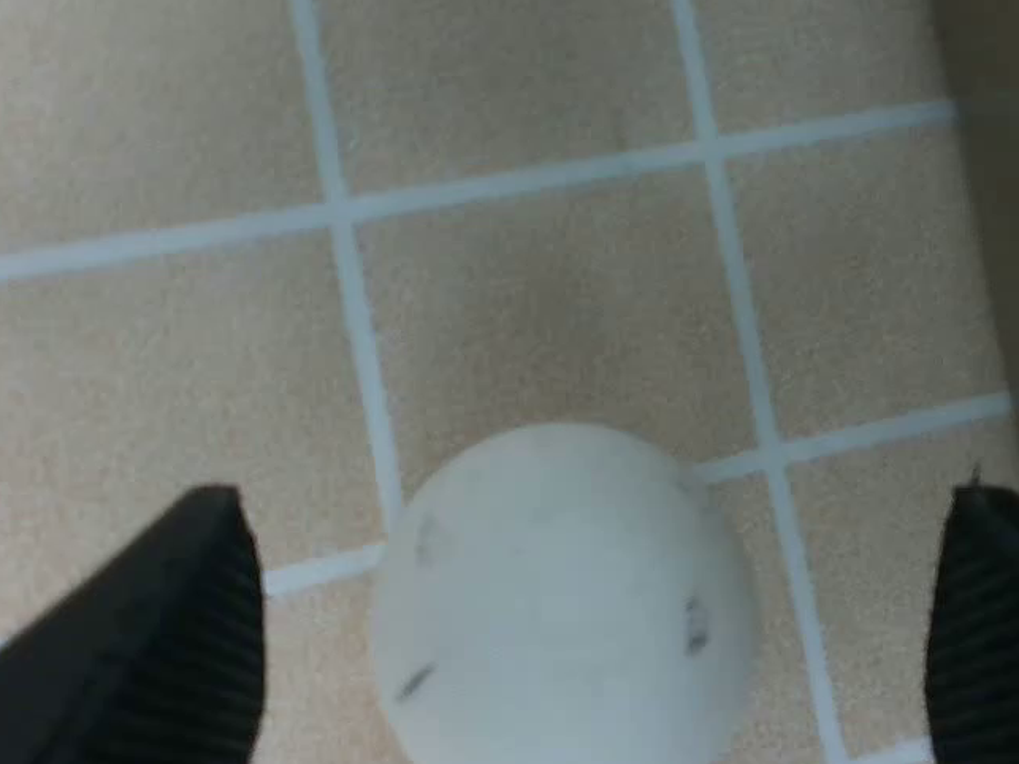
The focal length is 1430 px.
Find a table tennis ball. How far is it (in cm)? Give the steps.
Pixel: (561, 622)
Edges: (373, 605), (755, 605)
Size in pixels = 755 - 373 = 382 px
True size ≈ 3.9 cm
Distance = focal length · true size / size in pixels = 1430 · 3.9 / 382 = 14.6 cm
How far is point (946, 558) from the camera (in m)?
0.115
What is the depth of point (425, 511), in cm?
14.7
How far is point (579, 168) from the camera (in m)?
0.179
